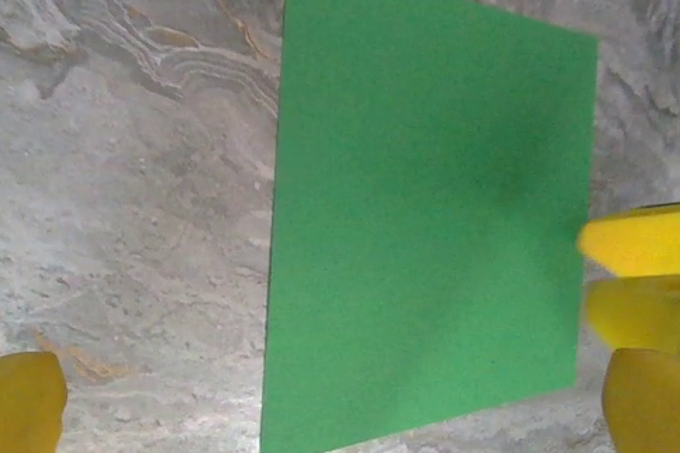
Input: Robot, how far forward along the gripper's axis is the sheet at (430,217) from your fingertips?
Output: Looks like 141 mm.
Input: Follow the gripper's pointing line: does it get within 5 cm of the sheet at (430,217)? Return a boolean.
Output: false
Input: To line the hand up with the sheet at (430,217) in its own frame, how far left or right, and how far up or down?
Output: It's 43 mm right and 48 mm down in the gripper's frame.
